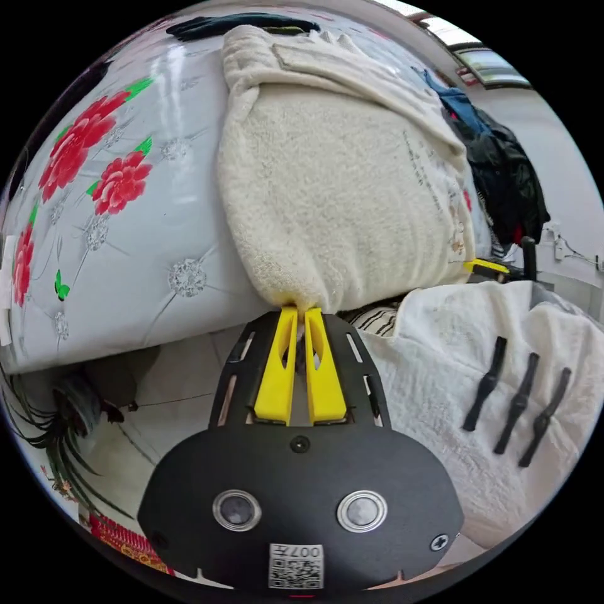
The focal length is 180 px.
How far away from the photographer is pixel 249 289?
0.133 metres

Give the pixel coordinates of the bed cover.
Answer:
[126, 240]

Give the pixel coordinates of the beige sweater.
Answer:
(333,189)
